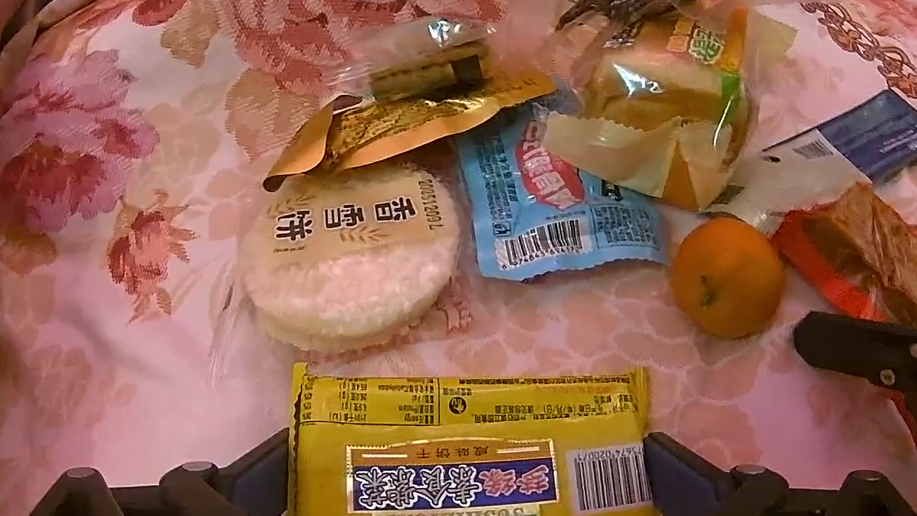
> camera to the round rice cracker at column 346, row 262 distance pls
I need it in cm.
Maybe 15.8 centimeters.
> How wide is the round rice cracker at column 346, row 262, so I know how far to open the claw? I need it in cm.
My estimate is 6.9 centimeters.
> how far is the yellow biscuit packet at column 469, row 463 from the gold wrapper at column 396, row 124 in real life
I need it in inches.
Close to 4.6 inches.
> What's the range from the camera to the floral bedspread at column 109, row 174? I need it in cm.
It's about 19.5 centimeters away.
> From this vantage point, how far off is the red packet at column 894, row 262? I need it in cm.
Somewhere near 14.1 centimeters.
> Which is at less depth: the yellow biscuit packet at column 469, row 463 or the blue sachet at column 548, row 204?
The yellow biscuit packet is the nearer one.
